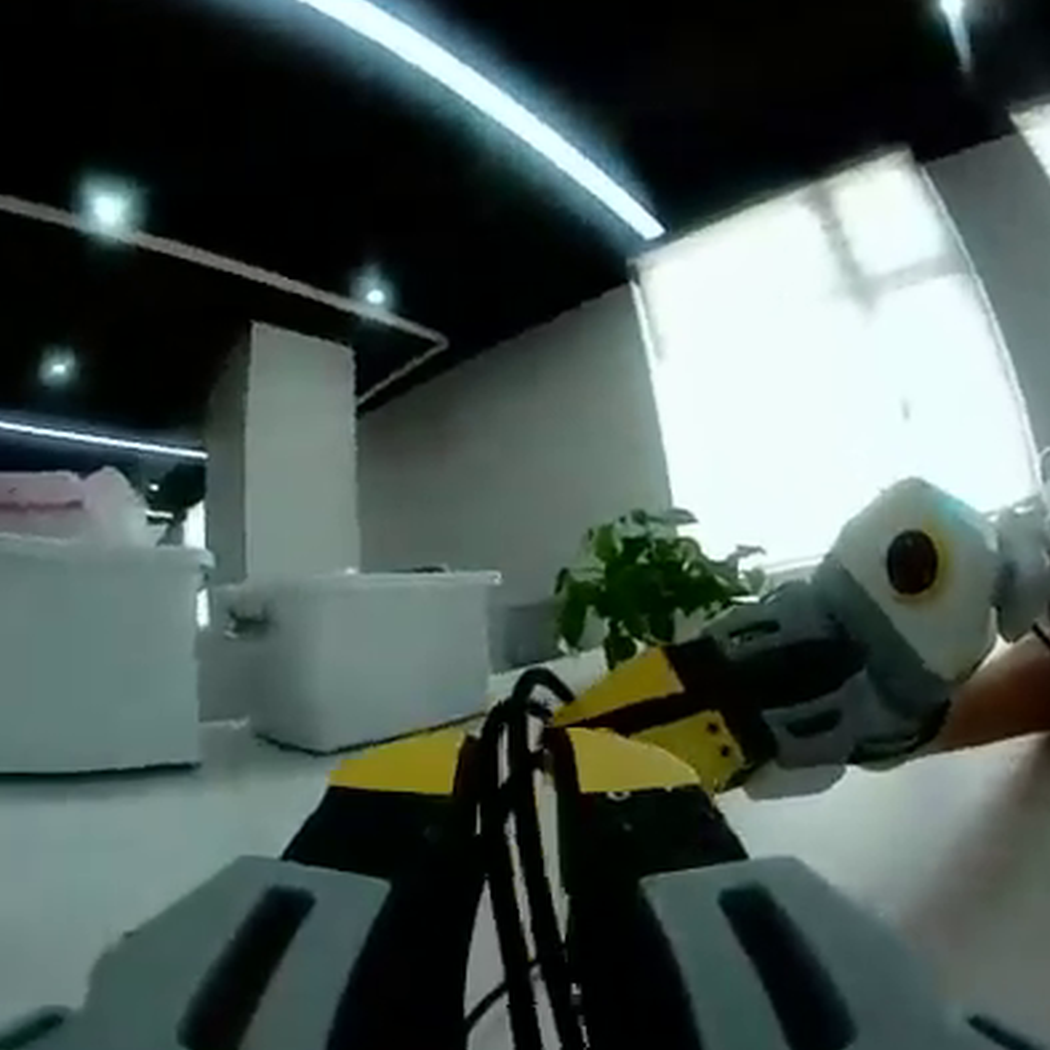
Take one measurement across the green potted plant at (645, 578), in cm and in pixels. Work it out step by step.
Real size ≈ 30.3 cm
Edge pixels: (556, 614), (707, 555)
Apparent size = √((707 − 556)² + (614 − 555)²) = 162 px
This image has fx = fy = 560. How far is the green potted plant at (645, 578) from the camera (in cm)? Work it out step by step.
Distance from the camera = focal length × real size ÷ apparent size = 560 × 30.3 ÷ 162 = 104.7 cm
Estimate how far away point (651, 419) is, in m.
2.927
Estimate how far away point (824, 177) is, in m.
2.385
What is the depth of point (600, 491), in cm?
307.1
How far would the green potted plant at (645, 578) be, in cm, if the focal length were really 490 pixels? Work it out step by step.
Distance from the camera = focal length × real size ÷ apparent size = 490 × 30.3 ÷ 162 = 91.6 cm
